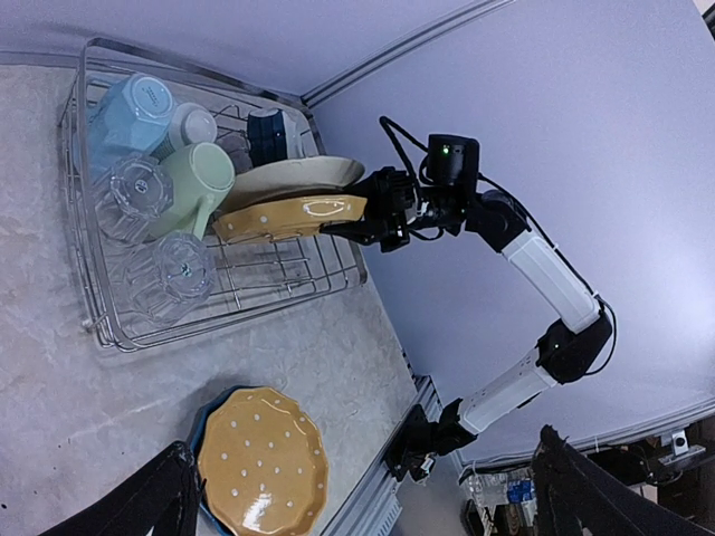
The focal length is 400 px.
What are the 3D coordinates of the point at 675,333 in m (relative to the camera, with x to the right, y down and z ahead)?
(0.695, 0.141, 0.663)

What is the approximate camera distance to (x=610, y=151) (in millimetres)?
665

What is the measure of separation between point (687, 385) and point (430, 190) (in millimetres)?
781

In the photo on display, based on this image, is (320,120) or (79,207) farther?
(320,120)

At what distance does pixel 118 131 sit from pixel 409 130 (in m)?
0.668

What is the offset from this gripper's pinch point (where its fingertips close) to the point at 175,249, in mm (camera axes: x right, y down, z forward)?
(-160, -67, 224)

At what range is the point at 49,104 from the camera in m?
0.326

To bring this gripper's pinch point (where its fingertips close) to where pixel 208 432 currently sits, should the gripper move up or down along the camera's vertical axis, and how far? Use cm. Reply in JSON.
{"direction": "down", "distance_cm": 12.0}

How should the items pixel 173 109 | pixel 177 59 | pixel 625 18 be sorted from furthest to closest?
pixel 625 18
pixel 177 59
pixel 173 109

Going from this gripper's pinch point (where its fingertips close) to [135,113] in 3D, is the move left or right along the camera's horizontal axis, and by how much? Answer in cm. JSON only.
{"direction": "left", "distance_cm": 19.4}

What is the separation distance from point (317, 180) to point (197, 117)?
0.163 metres

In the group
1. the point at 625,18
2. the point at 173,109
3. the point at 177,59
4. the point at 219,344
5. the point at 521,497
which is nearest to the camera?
the point at 173,109

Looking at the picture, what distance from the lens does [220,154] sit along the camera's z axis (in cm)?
37.7

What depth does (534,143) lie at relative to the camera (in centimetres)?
73.2

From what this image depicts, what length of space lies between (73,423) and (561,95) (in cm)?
93.2

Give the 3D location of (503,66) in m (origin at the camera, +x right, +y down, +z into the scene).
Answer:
(0.305, -0.427, 0.719)

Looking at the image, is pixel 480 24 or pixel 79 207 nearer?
pixel 79 207

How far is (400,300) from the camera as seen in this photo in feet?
3.071

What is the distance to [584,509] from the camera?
0.065 meters

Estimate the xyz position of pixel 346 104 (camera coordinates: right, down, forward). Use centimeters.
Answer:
(-2.8, -39.2, 88.6)

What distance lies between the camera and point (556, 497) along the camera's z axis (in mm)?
78

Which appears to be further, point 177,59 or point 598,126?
point 598,126

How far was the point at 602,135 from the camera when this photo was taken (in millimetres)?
665

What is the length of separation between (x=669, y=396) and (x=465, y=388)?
0.517 meters

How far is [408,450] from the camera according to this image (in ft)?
2.363

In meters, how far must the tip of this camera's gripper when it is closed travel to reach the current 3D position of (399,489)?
0.693

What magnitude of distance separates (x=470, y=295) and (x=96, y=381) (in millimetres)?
746
